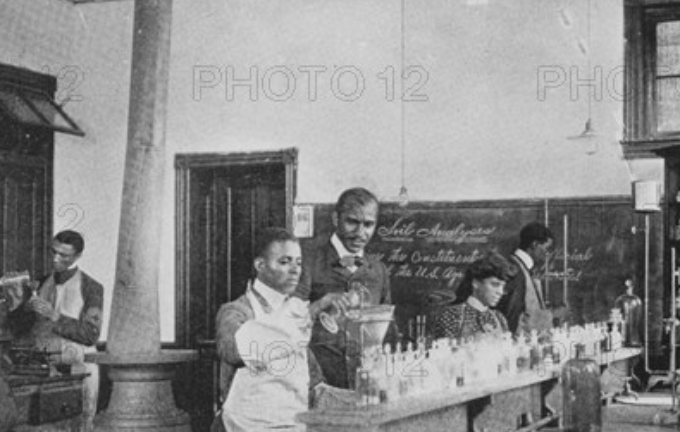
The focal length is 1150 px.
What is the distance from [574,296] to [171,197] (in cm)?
359

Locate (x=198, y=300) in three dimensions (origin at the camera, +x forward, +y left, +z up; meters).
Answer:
(9.76, 1.20, -0.72)

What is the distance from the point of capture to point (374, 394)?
3.29 meters

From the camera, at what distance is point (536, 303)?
23.2ft

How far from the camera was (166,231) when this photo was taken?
984cm

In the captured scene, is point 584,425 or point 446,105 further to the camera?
point 446,105

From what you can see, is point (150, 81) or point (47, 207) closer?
point (150, 81)

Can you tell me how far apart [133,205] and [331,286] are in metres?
1.47

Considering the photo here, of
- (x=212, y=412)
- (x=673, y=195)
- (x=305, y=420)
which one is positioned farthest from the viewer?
(x=212, y=412)

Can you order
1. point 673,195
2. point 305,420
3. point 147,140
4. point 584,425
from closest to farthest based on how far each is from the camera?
point 305,420 → point 584,425 → point 147,140 → point 673,195

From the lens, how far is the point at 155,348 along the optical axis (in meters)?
6.15

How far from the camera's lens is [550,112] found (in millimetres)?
8556

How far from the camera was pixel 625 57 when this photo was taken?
8.36m

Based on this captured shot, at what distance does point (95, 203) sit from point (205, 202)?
104 centimetres

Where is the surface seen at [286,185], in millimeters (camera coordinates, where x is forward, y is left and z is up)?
(9398, 436, 252)

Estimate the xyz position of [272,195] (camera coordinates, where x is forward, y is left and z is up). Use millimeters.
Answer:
(9617, 561, 172)

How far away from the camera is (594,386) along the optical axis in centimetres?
439

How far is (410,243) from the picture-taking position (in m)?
8.93

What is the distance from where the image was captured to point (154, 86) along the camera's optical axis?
6.19m

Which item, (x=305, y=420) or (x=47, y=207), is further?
(x=47, y=207)

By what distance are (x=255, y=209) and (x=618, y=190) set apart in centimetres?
306

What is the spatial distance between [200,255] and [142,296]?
12.0 feet

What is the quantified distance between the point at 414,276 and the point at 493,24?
202cm
